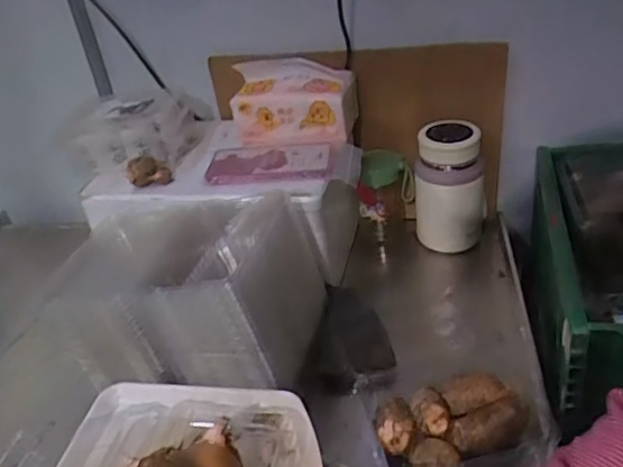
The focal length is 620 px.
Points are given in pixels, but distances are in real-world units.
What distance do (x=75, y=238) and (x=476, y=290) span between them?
77.8cm

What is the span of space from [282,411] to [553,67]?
0.584m

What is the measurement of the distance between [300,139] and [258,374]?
0.344 meters

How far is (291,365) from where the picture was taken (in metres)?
0.698

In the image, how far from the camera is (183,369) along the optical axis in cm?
69.1

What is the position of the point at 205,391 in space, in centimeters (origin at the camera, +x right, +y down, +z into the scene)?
(-10.0, 14.9, 59.6)

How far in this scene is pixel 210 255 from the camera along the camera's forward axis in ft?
2.562

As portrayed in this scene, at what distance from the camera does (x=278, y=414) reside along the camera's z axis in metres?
0.572

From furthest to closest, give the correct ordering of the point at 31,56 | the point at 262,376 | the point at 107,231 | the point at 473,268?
the point at 31,56 → the point at 473,268 → the point at 107,231 → the point at 262,376

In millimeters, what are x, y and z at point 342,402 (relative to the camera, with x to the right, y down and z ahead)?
(36, 195, 729)

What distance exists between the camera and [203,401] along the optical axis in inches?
23.36

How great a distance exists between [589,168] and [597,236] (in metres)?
0.147

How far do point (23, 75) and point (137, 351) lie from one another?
0.662m

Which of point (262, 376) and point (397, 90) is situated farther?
point (397, 90)

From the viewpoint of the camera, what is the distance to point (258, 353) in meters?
0.640

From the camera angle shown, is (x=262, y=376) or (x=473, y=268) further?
(x=473, y=268)

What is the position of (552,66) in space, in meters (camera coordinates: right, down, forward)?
(0.324, -0.224, 0.833)

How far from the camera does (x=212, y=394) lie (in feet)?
1.948

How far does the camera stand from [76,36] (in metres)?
0.994

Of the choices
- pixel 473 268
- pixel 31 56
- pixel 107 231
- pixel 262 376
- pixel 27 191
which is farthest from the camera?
pixel 27 191

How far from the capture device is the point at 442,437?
62.2cm

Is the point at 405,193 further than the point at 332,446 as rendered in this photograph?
Yes

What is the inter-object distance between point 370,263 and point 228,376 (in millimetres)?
361
